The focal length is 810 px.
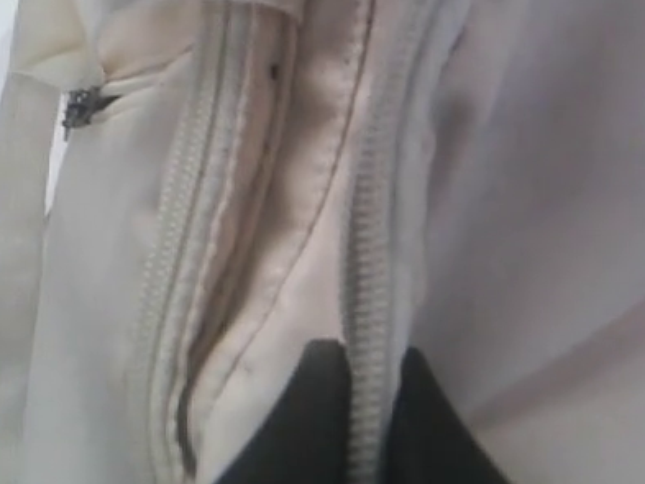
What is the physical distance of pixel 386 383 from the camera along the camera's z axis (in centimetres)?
10.3

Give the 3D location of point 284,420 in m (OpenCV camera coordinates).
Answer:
(-0.004, 0.020, 0.094)

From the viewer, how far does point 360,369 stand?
10.5 cm

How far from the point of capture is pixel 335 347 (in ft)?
0.381

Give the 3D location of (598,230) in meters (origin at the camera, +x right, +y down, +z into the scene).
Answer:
(0.079, -0.003, 0.230)

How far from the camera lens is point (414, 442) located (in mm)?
90

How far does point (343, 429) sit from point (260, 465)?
13 mm

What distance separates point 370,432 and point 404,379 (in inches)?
0.41

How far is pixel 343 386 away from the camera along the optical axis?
102 mm

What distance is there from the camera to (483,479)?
0.275 ft

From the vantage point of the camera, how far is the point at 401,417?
0.314 feet

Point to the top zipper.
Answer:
(370,281)

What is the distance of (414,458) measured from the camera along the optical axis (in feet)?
0.286
